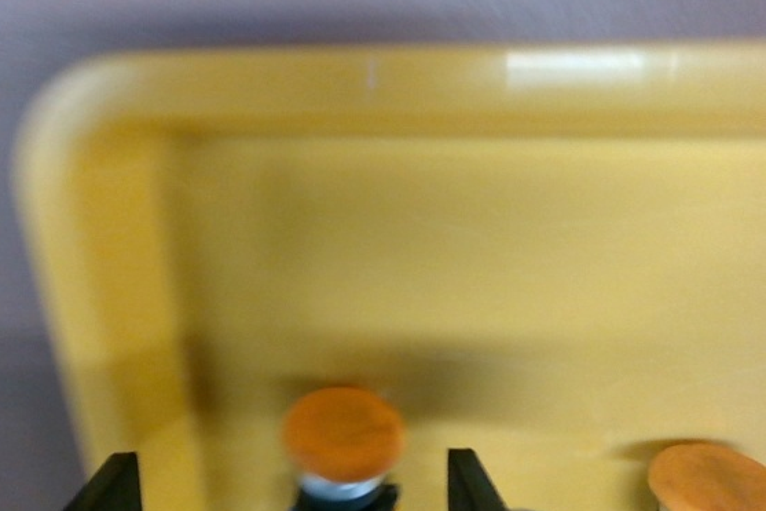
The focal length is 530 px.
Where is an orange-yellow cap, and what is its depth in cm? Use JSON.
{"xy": [343, 433], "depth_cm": 16.7}
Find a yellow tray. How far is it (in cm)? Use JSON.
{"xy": [510, 240], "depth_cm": 15.5}
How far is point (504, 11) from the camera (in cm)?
13.2
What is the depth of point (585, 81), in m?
0.12
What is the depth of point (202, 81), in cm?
12.1
